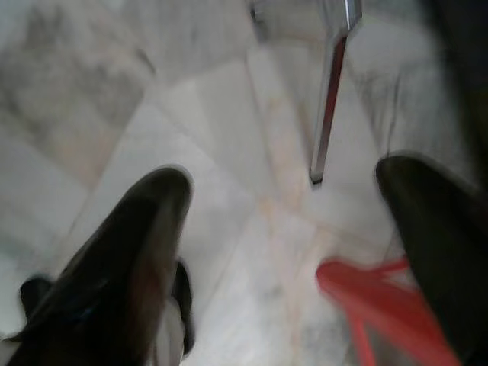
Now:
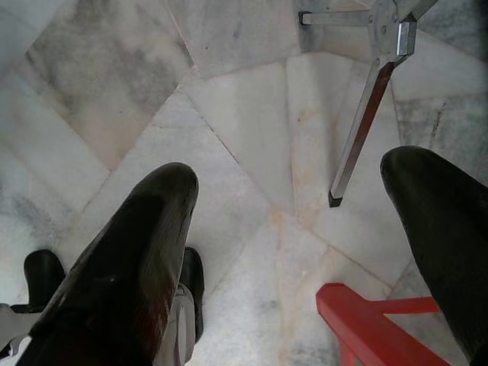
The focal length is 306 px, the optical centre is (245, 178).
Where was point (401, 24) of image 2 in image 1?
out of view
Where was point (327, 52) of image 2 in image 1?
[283, 41]
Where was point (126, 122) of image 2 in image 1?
[98, 139]
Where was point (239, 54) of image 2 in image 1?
[200, 55]
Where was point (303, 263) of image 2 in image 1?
[297, 246]
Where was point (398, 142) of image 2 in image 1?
[364, 115]
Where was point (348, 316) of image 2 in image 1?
[348, 285]
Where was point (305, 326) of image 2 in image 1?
[310, 307]
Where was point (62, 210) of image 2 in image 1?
[47, 238]
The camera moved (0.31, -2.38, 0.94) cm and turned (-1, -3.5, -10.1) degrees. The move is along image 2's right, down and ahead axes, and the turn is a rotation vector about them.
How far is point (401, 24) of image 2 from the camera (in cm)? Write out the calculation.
Match in image 1: out of view, so can't triangulate
Depth by eye ≈ 32.5 cm
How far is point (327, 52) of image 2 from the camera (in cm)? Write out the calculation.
Match in image 1: (283, 41)
Lens distortion: small
With the camera's turn undone = (283, 41) rotated by (1, 3.5, 10.1) degrees = (327, 44)
Disparity in y = 44 - 52 = -8 px, too small to triangulate
Depth by eye ≈ 67.9 cm
